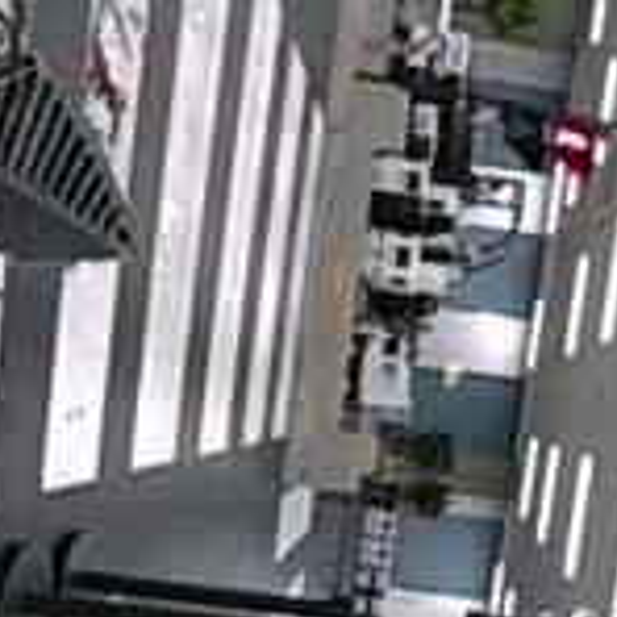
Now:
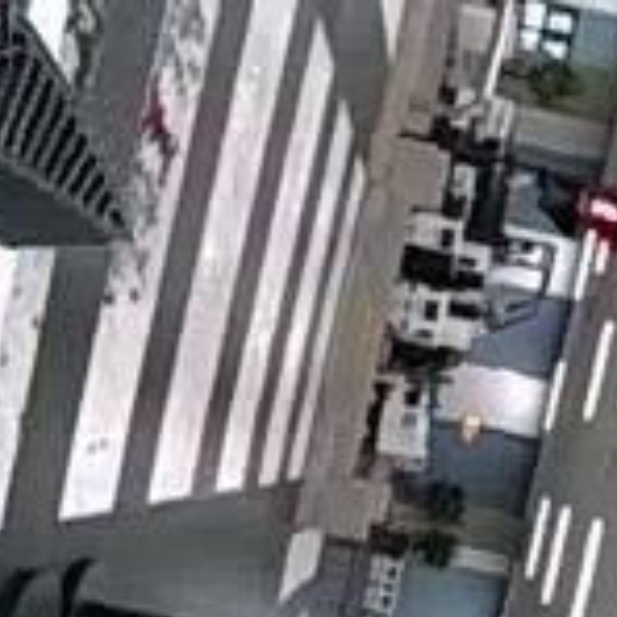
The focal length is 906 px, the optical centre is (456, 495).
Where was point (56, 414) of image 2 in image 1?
[28, 386]
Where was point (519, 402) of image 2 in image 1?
[500, 344]
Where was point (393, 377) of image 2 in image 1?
[371, 327]
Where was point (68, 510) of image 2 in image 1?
[51, 481]
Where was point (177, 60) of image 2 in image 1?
[116, 10]
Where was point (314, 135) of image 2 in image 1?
[267, 82]
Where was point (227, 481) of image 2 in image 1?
[210, 443]
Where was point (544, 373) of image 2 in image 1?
[522, 312]
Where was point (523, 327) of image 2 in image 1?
[497, 267]
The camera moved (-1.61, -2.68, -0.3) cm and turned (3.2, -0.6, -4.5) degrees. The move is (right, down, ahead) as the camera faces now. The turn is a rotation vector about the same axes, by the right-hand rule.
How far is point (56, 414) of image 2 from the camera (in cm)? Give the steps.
Same point in image 1: (28, 386)
Lens distortion: small
Without the rotation = (28, 386) rotated by (-3.2, 0.6, 4.5) degrees = (50, 405)
Parallax in y = 405 - 414 = -9 px, too small to triangulate
Depth by eye ~ 227.0 cm
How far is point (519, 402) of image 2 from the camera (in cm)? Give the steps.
Same point in image 1: (500, 344)
Lens distortion: small
Without the rotation = (500, 344) rotated by (-3.2, 0.6, 4.5) degrees = (519, 400)
Parallax in y = 400 - 402 = -2 px, too small to triangulate
Depth by eye ~ 1056.5 cm
